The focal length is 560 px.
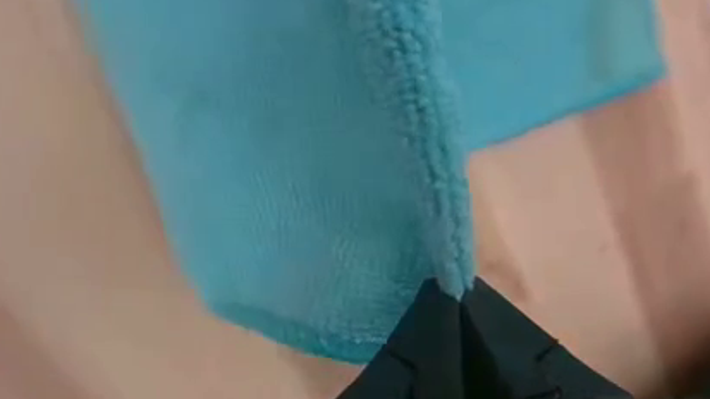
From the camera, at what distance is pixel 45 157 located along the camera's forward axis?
15.2 cm

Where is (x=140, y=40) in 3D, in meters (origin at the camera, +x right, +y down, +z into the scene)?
(-0.056, -0.042, 0.149)

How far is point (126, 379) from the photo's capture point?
0.173 metres

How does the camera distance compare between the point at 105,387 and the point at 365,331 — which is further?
the point at 105,387

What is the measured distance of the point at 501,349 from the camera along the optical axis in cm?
7.3

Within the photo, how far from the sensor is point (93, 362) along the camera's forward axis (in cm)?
16.9

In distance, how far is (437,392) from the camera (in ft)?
0.209

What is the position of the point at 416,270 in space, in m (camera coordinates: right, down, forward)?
(0.013, 0.015, 0.117)

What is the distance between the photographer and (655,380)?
0.795 feet

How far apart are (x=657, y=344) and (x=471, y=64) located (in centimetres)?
15.7

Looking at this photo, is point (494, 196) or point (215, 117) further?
point (494, 196)

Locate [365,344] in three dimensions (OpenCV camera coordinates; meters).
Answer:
(0.003, 0.034, 0.131)

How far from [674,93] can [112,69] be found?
0.196 meters

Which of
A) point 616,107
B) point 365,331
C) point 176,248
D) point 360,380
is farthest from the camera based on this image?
point 616,107

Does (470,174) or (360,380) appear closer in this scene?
(360,380)

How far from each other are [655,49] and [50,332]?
0.222 meters

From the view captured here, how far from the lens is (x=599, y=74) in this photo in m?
0.193

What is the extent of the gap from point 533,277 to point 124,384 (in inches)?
5.72

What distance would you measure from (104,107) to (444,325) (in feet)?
0.381

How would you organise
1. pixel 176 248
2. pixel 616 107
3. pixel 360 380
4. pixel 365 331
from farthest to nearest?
pixel 616 107 > pixel 176 248 > pixel 365 331 > pixel 360 380

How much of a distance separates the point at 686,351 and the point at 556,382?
22.8 cm

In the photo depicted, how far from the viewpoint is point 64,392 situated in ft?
0.555

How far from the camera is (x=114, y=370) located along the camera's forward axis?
0.172 metres
